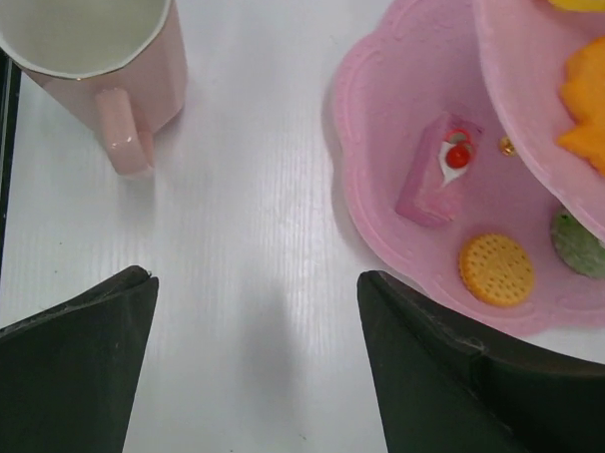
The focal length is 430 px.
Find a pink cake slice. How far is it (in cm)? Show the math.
Location: (429, 204)
Edge pixels: (422, 225), (460, 116)
Size in pixels = sqrt((460 - 422)^2 + (225 - 116)^2) = 115 px
True size ≈ 7.1 cm
Distance = focal length * true size / size in pixels = 430 * 7.1 / 115 = 26.5 cm
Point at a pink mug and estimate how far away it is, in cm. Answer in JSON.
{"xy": [91, 39], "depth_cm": 25.0}
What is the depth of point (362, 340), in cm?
27.8
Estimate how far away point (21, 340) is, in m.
0.081
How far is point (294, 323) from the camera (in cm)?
27.8
